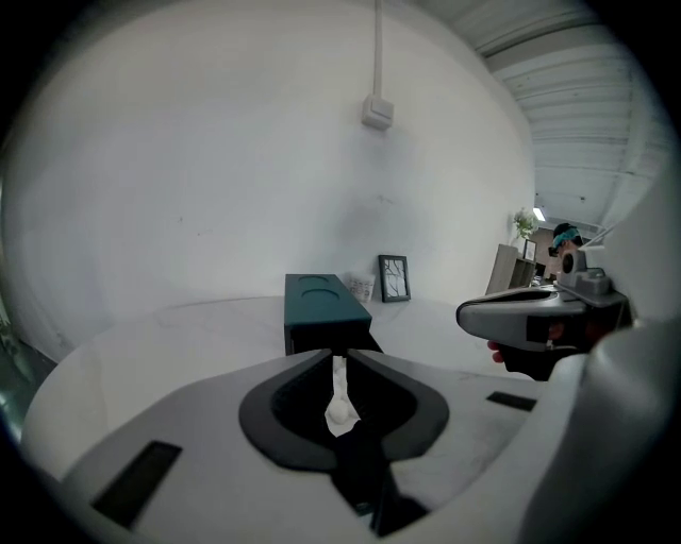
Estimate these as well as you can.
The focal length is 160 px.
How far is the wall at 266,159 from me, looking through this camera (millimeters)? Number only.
330
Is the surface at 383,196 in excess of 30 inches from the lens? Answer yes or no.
no
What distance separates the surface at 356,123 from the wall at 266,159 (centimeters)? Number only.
27.5
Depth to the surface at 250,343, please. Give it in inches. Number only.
10.5
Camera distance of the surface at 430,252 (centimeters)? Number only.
57.4
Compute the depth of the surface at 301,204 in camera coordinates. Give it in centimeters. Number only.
39.3
